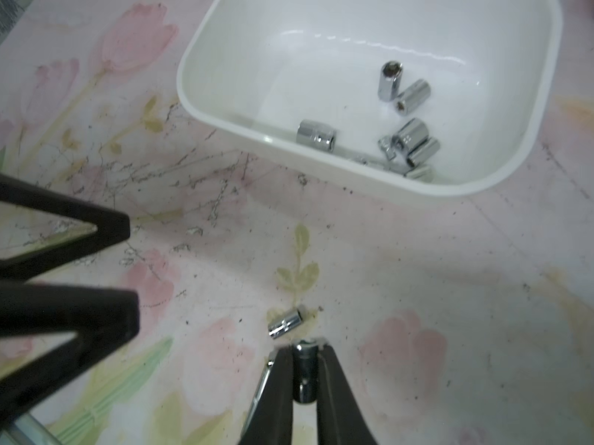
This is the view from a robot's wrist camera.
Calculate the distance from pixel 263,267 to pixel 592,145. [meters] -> roughly 0.269 m
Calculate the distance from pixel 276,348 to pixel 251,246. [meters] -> roughly 0.080 m
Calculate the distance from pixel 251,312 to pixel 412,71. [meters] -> roughly 0.247 m
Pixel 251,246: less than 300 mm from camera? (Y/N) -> Y
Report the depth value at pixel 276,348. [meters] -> roughly 0.195 m
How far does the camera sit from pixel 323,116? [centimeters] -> roughly 23.8 cm
